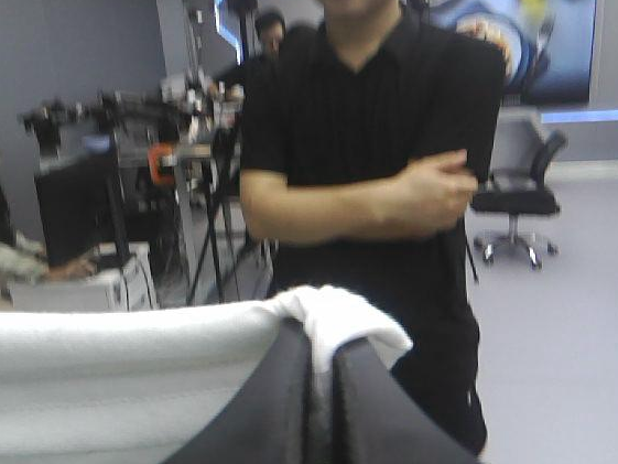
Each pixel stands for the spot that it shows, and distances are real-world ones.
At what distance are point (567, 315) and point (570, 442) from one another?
1.059 metres

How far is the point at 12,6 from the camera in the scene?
120.88 inches

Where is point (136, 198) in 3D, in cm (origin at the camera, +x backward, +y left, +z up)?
(-260.2, 82.3, 15.8)

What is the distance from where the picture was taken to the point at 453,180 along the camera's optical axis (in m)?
0.625

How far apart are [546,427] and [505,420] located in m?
0.147

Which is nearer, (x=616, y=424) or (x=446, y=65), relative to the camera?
(x=446, y=65)

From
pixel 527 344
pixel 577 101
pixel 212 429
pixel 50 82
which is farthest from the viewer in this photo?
pixel 577 101

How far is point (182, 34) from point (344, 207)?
465.2 cm

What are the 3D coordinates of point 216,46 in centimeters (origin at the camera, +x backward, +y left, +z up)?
(-462.2, 79.1, 158.5)

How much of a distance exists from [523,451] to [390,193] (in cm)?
168.0

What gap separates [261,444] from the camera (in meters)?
0.073

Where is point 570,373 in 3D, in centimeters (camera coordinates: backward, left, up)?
(-239.4, -113.1, -61.0)

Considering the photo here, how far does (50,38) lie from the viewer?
3.395 m

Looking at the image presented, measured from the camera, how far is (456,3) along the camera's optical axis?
13.147ft

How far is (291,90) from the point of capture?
746 millimetres

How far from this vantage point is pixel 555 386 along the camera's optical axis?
231.5 centimetres

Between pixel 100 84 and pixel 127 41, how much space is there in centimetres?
55.6

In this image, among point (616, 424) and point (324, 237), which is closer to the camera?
point (324, 237)

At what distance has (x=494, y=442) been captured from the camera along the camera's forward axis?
6.615 ft

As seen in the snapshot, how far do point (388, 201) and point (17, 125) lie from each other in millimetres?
3078

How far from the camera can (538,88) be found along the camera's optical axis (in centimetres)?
416.2

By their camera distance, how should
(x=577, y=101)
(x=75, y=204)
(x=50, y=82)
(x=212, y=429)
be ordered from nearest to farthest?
(x=212, y=429) → (x=75, y=204) → (x=50, y=82) → (x=577, y=101)

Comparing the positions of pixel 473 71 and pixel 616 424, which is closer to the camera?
pixel 473 71
